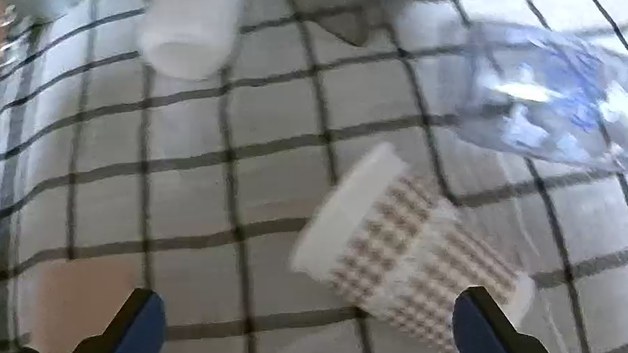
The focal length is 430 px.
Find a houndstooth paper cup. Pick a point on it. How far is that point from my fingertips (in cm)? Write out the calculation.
Where the fingertips would meet: at (312, 295), depth ≈ 12.9 cm
Houndstooth paper cup: at (385, 241), depth ≈ 16.4 cm
Forward = object depth − fingertip depth = 16.4 − 12.9 = 3.5 cm
Right of the fingertips ≈ 2.9 cm
Down from the fingertips ≈ -1.2 cm
Straight-line distance = √(forward² + right² + down²) = √(3.5² + 2.9² + (-1.2)²) = 4.7 cm
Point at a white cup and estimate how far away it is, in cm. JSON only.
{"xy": [191, 24], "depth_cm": 24.3}
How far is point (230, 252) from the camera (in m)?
0.239
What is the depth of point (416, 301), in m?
0.163
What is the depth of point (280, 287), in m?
0.226
